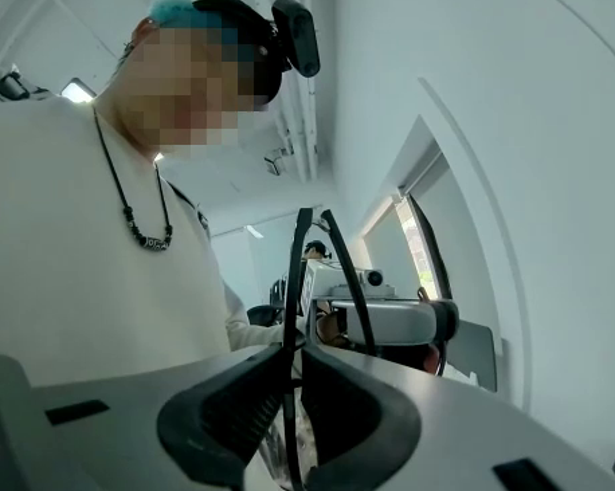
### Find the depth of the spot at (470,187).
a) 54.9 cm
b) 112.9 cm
a)

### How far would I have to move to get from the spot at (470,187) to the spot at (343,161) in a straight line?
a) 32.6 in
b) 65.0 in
b)

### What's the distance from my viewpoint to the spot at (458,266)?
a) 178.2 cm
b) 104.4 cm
b)

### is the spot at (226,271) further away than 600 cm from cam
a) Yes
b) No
b)

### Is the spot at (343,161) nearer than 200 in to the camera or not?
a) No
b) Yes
b)

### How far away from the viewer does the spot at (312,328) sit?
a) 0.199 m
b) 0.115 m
a)

